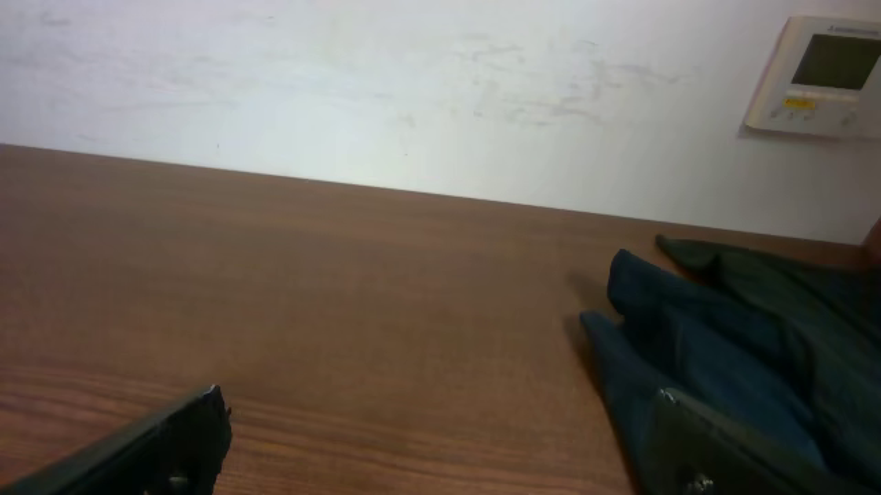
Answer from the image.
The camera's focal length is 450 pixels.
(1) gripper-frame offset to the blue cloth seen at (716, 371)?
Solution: Move 7.8 in right, 5.5 in down and 7.0 in forward.
